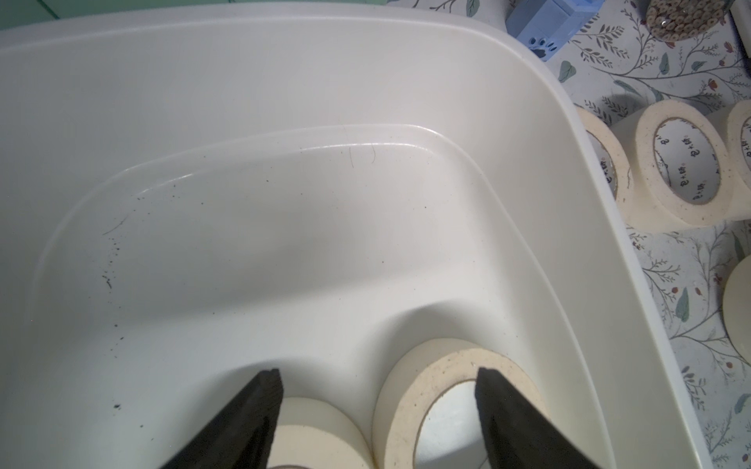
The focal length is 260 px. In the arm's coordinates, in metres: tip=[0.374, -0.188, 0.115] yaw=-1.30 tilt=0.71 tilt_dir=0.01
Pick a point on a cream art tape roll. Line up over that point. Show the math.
Cream art tape roll: pixel (442, 364)
Going straight down, the gripper lands at: (346, 339)
Gap right in the image ≈ 0.056 m
Gap up in the image ≈ -0.010 m
Image right, in the arm's axes = (cos(yaw), sin(yaw)) = (cos(-1.30), sin(-1.30)) = (0.267, -0.964)
Image up, in the arm's axes = (-sin(yaw), cos(yaw)) = (0.964, 0.267)
Move = gap right * image right + gap up * image up = 0.056 * (0.267, -0.964) + (-0.010) * (0.964, 0.267) = (0.005, -0.057) m
New position = tip + move = (0.374, -0.188) + (0.005, -0.057) = (0.379, -0.245) m
Length of the move = sqrt(0.005^2 + (-0.057)^2) = 0.057 m
Lined up to begin with (within 0.02 m)? 0.057 >= 0.02, so no
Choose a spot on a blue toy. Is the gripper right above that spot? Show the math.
Blue toy: pixel (543, 23)
Going straight down, the gripper lands at: (346, 339)
Gap right in the image ≈ 0.173 m
Gap up in the image ≈ 0.255 m
Image right, in the arm's axes = (cos(yaw), sin(yaw)) = (cos(-1.30), sin(-1.30)) = (0.267, -0.964)
Image up, in the arm's axes = (-sin(yaw), cos(yaw)) = (0.964, 0.267)
Move = gap right * image right + gap up * image up = 0.173 * (0.267, -0.964) + 0.255 * (0.964, 0.267) = (0.292, -0.099) m
New position = tip + move = (0.374, -0.188) + (0.292, -0.099) = (0.666, -0.287) m
Length of the move = sqrt(0.292^2 + (-0.099)^2) = 0.308 m
Lined up (within 0.02 m)? 0.308 >= 0.02, so no
